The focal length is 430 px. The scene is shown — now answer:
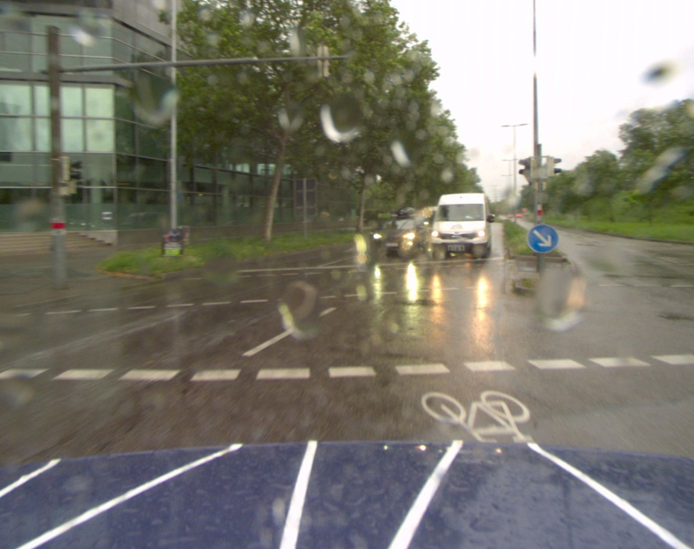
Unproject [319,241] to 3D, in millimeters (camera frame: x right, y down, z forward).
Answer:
(-1769, -2045, 25636)

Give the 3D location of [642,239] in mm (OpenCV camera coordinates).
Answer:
(19627, -2537, 30413)

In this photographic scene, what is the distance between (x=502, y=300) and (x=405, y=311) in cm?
217

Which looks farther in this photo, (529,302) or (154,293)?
(154,293)

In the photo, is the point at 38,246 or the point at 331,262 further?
the point at 38,246

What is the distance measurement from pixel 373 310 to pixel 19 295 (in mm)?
8242

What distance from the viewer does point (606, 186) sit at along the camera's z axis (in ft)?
180

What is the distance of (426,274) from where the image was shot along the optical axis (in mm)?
12989

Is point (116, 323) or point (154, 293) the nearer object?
point (116, 323)

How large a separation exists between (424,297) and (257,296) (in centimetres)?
367

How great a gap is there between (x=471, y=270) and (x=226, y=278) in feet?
24.5

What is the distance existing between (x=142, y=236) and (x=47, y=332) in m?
20.0

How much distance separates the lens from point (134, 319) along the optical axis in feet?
24.7

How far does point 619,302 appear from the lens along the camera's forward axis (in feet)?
28.9

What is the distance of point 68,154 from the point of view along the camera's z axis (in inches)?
891

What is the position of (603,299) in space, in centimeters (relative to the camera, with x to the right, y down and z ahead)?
(503, 43, 907)

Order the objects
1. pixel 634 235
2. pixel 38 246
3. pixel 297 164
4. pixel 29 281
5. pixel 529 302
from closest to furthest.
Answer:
1. pixel 529 302
2. pixel 29 281
3. pixel 38 246
4. pixel 297 164
5. pixel 634 235

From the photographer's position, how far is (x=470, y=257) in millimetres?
17726

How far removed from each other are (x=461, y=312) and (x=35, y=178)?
24274 millimetres

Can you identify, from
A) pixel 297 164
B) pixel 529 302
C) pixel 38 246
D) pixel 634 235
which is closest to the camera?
pixel 529 302

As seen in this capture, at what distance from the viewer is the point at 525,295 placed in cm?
890

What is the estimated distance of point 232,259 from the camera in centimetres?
1531

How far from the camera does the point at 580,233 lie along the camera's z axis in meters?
8.89
